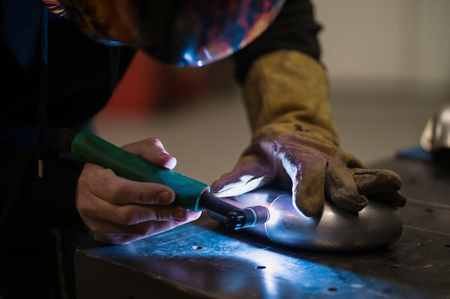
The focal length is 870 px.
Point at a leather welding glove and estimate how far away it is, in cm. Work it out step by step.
Pixel: (300, 142)
Edges: (250, 69), (352, 211)
Apparent size = √((352 - 250)² + (211 - 69)²) = 175 px
Physical size ≈ 17.6 cm
Distance = focal length × physical size / apparent size = 870 × 17.6 / 175 = 87.5 cm
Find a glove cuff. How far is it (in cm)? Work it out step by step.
Pixel: (289, 97)
Edges: (254, 62), (338, 145)
Apparent size = √((338 - 254)² + (145 - 62)²) = 118 px
Physical size ≈ 13.7 cm
Distance = focal length × physical size / apparent size = 870 × 13.7 / 118 = 101.0 cm
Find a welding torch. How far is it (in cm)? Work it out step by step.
Pixel: (155, 173)
Edges: (54, 133), (263, 223)
Apparent size = √((263 - 54)² + (223 - 133)²) = 228 px
Physical size ≈ 20.6 cm
Distance = focal length × physical size / apparent size = 870 × 20.6 / 228 = 78.6 cm
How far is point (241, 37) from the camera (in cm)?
65.4
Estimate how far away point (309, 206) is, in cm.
78.3
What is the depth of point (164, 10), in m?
0.626
